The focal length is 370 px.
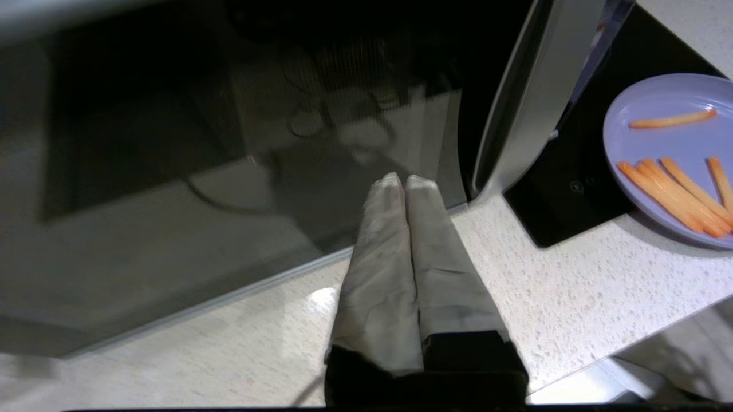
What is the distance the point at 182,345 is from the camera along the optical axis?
326mm

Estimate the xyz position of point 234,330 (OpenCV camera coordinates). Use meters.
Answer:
(-0.119, 0.107, 0.329)

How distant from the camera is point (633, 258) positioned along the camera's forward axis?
33.8 cm

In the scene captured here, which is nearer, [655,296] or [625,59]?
[655,296]

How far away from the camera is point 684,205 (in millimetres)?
338

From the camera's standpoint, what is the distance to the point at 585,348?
0.308m

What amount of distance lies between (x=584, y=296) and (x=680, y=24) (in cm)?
40.5

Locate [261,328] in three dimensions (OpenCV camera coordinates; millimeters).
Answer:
(-94, 105, 329)

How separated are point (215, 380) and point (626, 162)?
42.6cm

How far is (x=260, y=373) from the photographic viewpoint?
0.314 metres

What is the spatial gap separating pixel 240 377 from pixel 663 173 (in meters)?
0.431

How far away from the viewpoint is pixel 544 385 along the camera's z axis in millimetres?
298

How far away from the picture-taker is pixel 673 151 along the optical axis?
0.371m

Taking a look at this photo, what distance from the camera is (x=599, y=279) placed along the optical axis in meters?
0.332

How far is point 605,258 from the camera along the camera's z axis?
339mm

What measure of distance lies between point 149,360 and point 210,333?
0.056 m

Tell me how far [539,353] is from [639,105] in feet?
0.944

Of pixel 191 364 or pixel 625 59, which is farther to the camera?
pixel 625 59

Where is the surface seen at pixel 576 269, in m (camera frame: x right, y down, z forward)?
(0.190, 0.053, 0.337)

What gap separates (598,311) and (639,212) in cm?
11.1
